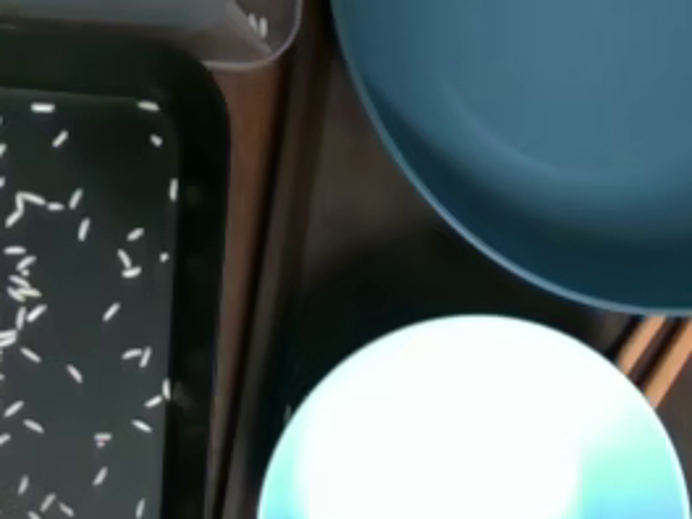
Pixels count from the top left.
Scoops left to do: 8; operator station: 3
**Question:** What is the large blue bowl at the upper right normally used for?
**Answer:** It is normally used for holding or serving food.

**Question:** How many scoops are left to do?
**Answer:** 8 scoops

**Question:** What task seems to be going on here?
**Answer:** Handling or transferring rice

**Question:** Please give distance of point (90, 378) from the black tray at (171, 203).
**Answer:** approx 6.1 centimeters

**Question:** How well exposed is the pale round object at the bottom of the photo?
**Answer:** It is overexposed, with much of its surface washed out to white.

